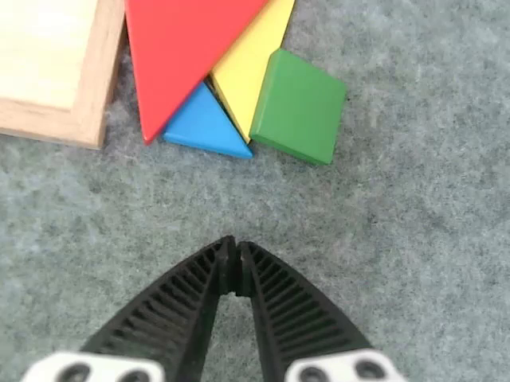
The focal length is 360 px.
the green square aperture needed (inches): 1.3
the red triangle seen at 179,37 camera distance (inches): 5.2
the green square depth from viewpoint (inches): 5.7
